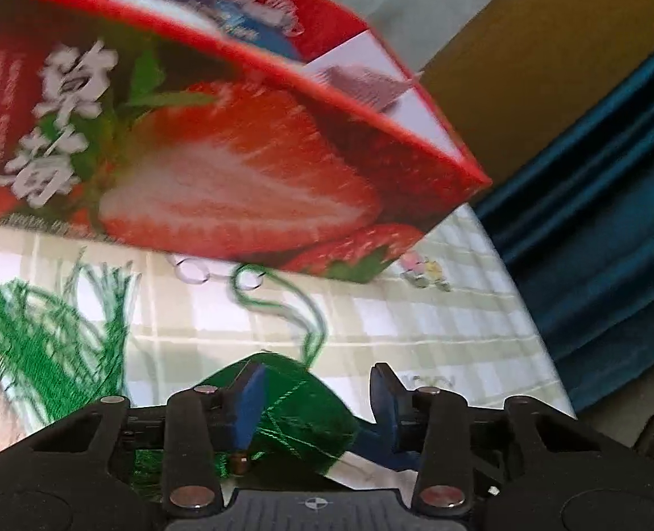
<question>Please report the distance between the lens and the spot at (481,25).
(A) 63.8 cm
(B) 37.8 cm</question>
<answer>(A)</answer>
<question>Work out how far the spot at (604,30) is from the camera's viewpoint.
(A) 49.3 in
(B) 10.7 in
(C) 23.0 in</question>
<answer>(C)</answer>
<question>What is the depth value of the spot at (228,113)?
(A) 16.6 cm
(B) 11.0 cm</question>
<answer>(A)</answer>
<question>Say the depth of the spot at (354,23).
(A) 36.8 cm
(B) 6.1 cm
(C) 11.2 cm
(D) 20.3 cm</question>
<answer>(A)</answer>
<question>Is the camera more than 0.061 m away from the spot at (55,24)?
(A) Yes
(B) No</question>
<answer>(A)</answer>
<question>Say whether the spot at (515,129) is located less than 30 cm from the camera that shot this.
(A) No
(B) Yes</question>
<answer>(A)</answer>
